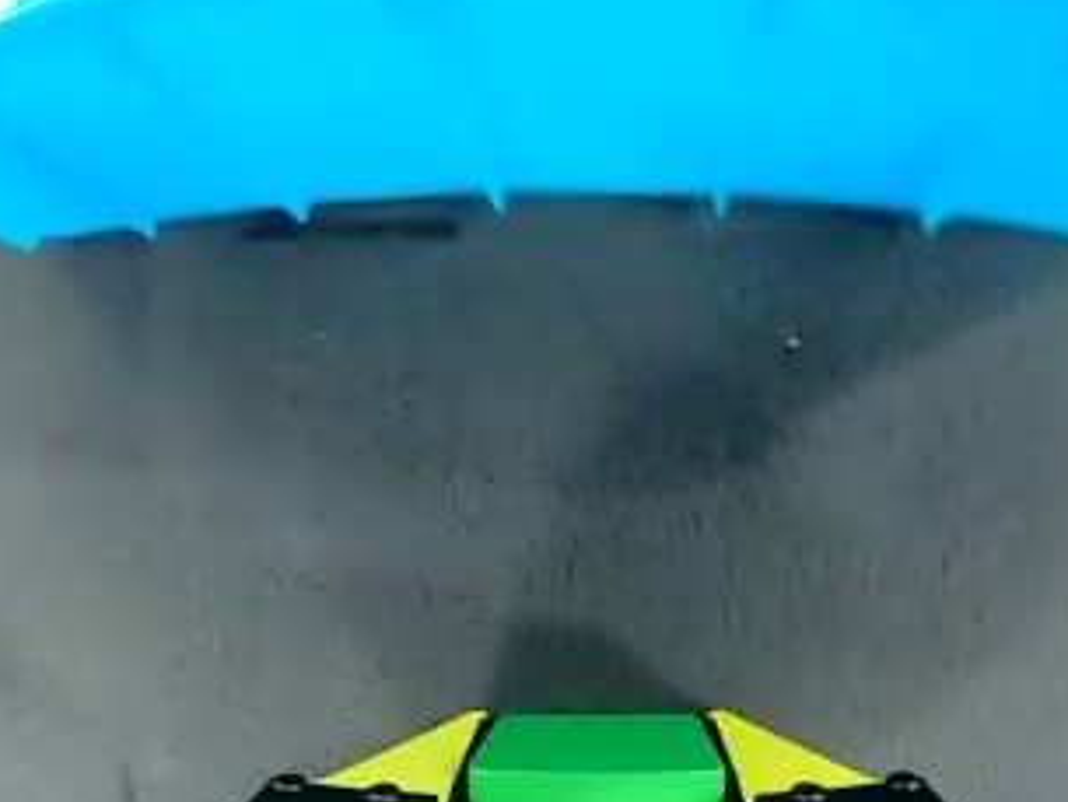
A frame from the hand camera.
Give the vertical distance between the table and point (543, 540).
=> 0.0cm.
